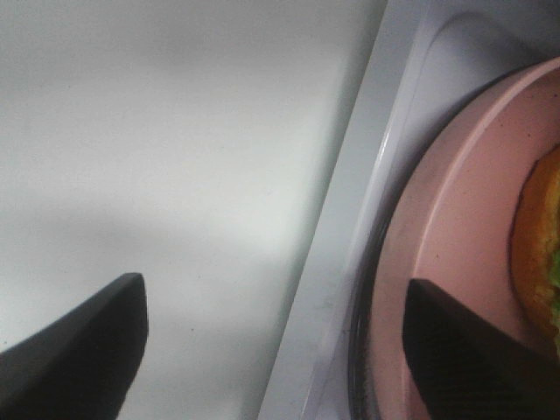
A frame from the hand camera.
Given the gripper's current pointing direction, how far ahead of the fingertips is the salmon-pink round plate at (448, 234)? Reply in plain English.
Along where the gripper points, the separation between its tips and the salmon-pink round plate at (448, 234) is 7 centimetres.
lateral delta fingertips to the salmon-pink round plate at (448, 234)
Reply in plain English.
With respect to the gripper tips, the lateral displacement of the salmon-pink round plate at (448, 234) is 7 centimetres right.
